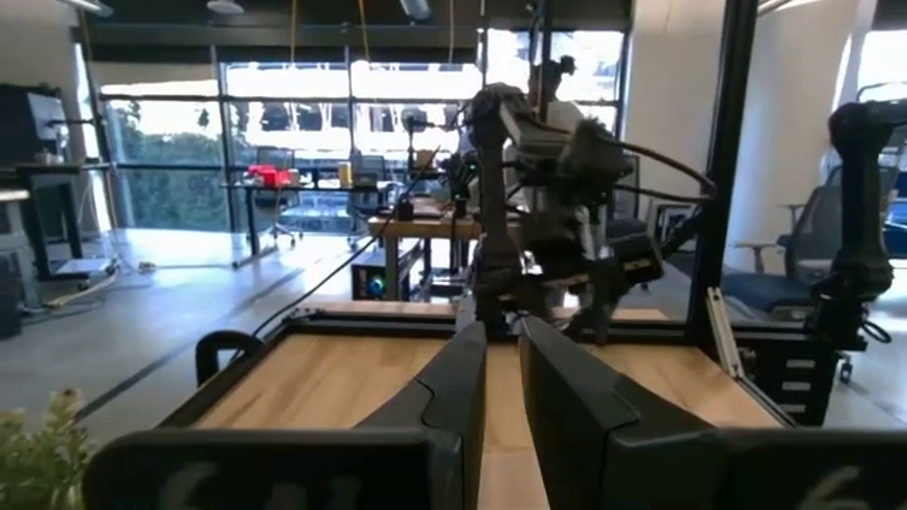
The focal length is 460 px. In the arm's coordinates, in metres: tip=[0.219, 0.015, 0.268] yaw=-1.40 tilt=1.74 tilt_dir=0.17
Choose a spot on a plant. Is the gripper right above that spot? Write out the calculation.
Plant: at (46, 455)
Where the gripper would land: below the image
Gap right in the image ≈ -0.182 m
Gap up in the image ≈ 0.069 m
Image right, in the arm's axes = (cos(yaw), sin(yaw)) = (cos(-1.40), sin(-1.40)) = (0.170, -0.985)
Image up, in the arm's axes = (-sin(yaw), cos(yaw)) = (0.985, 0.170)
Move = gap right · image right + gap up · image up = -0.182 · (0.170, -0.985) + 0.069 · (0.985, 0.170) = (0.037, 0.191) m
Goal = tip + move = (0.219, 0.015) + (0.037, 0.191) = (0.256, 0.206) m
Distance to move = √(0.037² + 0.191²) = 0.195 m
Lined up (within 0.02 m)? 0.195 ≥ 0.02, so no
